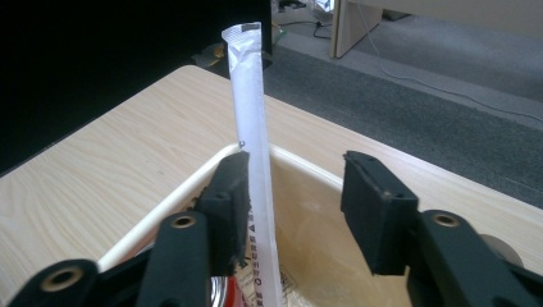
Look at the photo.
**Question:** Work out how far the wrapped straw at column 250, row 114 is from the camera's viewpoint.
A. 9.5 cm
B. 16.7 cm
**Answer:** B

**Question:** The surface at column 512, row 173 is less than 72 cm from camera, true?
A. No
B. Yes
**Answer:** A

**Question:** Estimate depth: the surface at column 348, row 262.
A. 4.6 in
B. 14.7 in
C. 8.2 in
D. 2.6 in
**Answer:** C

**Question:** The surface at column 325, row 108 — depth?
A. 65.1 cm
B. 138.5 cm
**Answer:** B

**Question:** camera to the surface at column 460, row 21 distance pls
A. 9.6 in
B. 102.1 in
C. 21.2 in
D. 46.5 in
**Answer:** D

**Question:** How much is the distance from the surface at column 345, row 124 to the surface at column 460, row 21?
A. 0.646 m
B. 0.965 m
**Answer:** A

